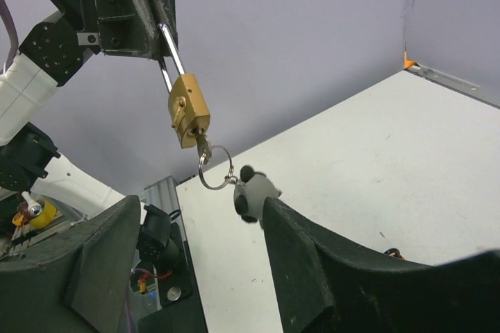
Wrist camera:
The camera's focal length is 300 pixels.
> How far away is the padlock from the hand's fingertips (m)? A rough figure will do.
0.05
